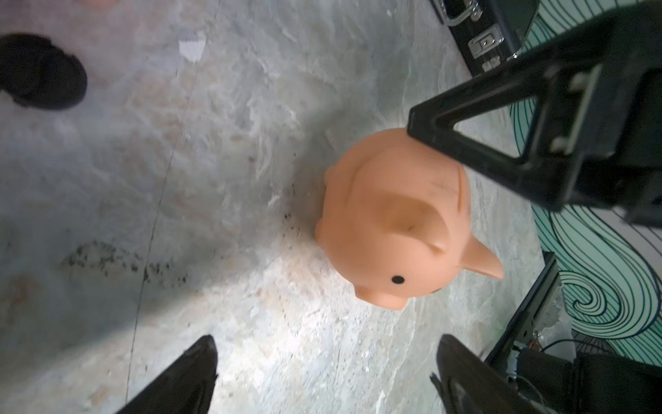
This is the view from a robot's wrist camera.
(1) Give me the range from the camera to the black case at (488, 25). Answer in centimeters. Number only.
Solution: 33.4
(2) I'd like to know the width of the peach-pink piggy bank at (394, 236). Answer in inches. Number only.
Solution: 3.8
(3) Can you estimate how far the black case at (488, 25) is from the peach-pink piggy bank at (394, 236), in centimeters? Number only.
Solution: 38.9
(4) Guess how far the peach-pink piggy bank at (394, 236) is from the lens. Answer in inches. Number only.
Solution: 5.0
